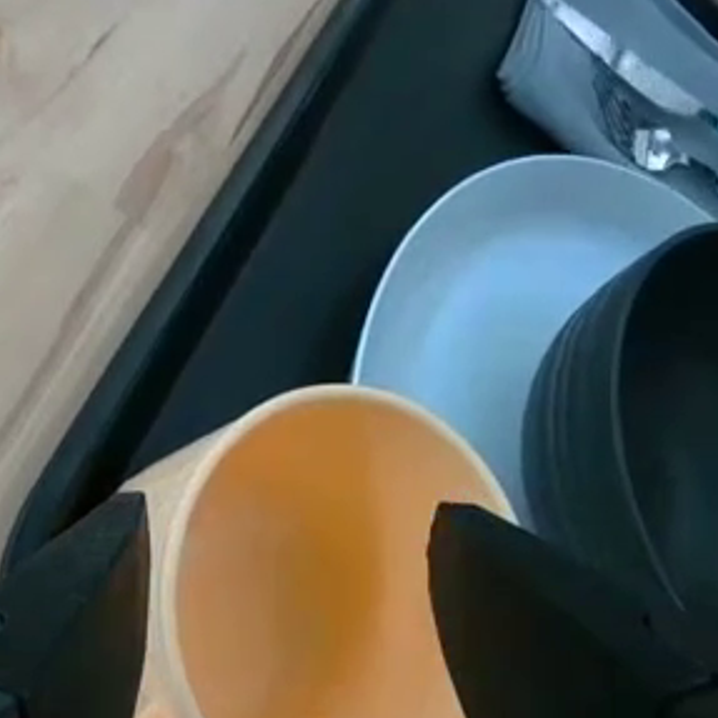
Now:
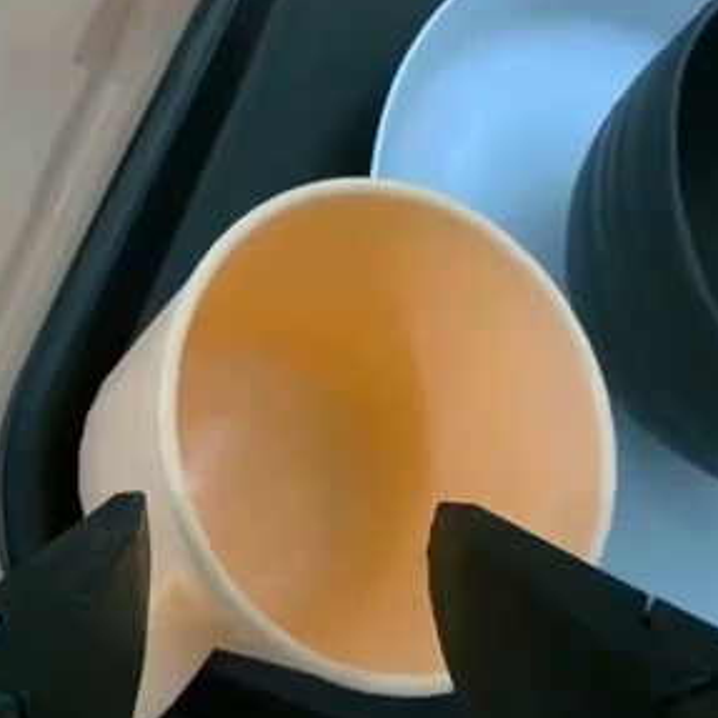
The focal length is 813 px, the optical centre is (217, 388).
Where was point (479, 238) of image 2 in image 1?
[443, 445]
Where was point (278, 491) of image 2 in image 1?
[243, 620]
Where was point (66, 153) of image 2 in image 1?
[95, 289]
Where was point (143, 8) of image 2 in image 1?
[180, 168]
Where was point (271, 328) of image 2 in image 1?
[257, 479]
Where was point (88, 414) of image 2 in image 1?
hidden
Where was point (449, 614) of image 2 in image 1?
on the gripper
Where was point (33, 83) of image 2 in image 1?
[76, 224]
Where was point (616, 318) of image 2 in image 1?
[557, 505]
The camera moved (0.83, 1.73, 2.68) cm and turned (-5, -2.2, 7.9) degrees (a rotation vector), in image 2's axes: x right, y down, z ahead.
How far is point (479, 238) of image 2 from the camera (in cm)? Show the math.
In image 1: (443, 445)
Lens distortion: small
With the camera's turn undone = (443, 445) rotated by (5, 2.2, -7.9) degrees = (478, 340)
Shift in y = 340 - 238 = 102 px
Pixels from centre = 340 - 388 = -48 px
Depth = (focal length · move down - pixels from centre · move ahead) / shift = (813 · 1.73 - (-48) · 2.68) / 102 = (1406.49 - (-128.64)) / 102 = 1535.13 / 102 = 15.1 cm
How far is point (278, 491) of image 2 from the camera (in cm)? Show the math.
In image 1: (243, 620)
Lens distortion: small
With the camera's turn undone = (243, 620) rotated by (5, 2.2, -7.9) degrees = (300, 538)
Shift in y = 538 - 491 = 47 px
Pixels from centre = 538 - 388 = 150 px
Depth = (focal length · move down - pixels from centre · move ahead) / shift = (813 · 1.73 - 150 · 2.68) / 47 = (1406.49 - 402) / 47 = 1004.49 / 47 = 21.4 cm
